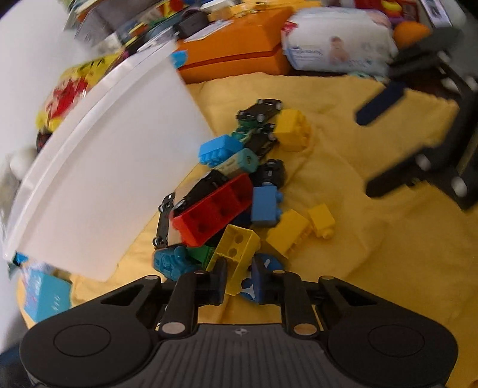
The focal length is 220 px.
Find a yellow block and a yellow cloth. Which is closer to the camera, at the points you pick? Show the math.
Yellow block: pixel (292, 228), depth ~ 15.7 cm
Yellow cloth: pixel (407, 247), depth ~ 12.8 cm
Depths: 12.8 < 15.7
Closer: yellow cloth
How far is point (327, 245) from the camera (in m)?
0.16
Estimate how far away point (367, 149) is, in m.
0.18
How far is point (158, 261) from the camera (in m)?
0.17
